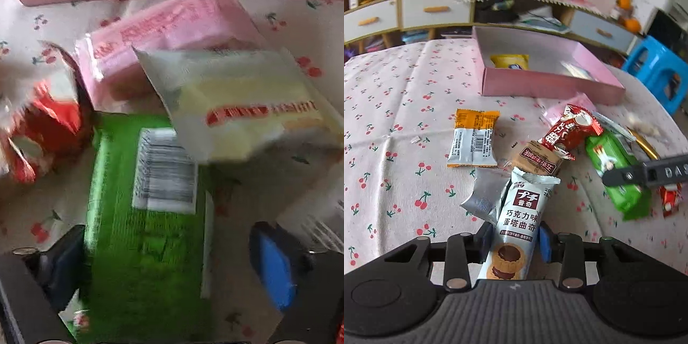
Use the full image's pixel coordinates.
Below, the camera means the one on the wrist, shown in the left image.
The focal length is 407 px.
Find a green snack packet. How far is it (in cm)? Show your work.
Location: (148, 222)
Edges: (85, 229), (206, 231)
Span in pixels = √((206 − 85)² + (231 − 229)²) = 121 px
Actual span ≈ 3.8 cm
Depth = focal length × actual span / span in pixels = 407 × 3.8 / 121 = 12.8 cm
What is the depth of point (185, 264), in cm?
11.5
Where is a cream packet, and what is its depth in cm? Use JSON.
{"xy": [243, 103], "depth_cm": 16.1}
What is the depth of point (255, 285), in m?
0.154
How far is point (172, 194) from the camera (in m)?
0.124
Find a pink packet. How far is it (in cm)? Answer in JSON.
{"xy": [167, 32], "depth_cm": 18.9}
